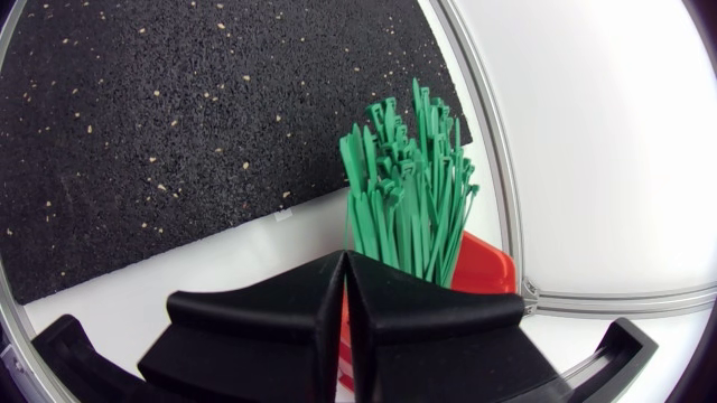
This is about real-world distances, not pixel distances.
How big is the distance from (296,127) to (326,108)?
0.04 m

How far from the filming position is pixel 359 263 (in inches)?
3.27

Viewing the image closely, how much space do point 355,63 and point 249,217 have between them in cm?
18.4

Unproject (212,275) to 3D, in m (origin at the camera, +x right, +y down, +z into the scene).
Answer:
(-0.100, 0.064, 0.162)

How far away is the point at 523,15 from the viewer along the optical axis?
0.30m

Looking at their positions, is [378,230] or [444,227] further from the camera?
[444,227]

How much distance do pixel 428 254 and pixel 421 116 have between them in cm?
9.5

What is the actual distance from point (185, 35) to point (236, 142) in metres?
0.11

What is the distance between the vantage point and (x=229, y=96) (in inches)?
6.66

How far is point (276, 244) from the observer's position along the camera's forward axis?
193 mm

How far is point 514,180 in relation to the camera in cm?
41.3

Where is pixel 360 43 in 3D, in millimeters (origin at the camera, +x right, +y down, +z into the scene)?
(14, -162, 249)

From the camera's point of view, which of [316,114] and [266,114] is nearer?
[266,114]

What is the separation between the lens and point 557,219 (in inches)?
14.51

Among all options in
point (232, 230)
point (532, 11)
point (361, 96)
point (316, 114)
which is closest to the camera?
point (232, 230)

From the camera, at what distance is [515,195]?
0.41m

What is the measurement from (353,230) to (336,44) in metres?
0.20

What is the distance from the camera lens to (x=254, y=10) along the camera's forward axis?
182 mm

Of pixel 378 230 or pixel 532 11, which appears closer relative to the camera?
pixel 378 230

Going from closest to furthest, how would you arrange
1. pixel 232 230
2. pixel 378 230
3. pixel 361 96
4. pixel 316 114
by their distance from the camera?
pixel 378 230, pixel 232 230, pixel 316 114, pixel 361 96

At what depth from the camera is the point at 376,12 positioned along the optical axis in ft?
0.90

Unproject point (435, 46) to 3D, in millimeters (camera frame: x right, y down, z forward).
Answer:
(138, -226, 341)

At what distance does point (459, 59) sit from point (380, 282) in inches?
18.83
